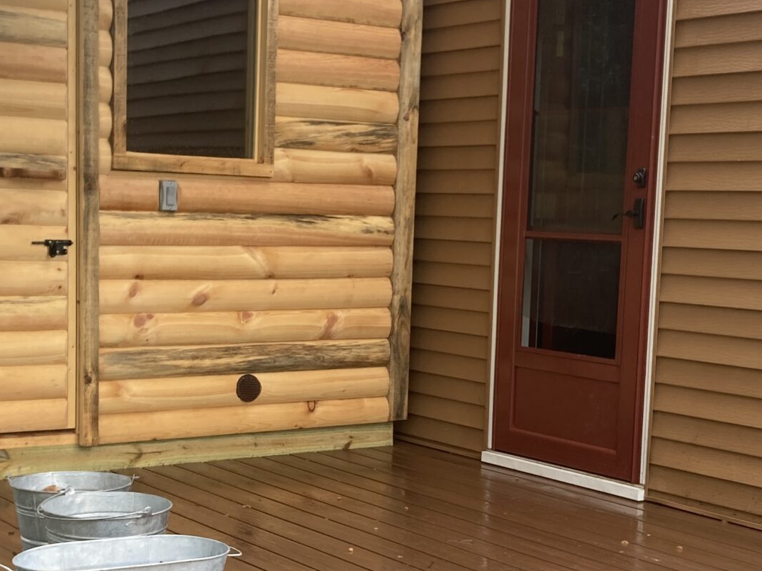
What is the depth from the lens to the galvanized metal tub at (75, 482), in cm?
398.6
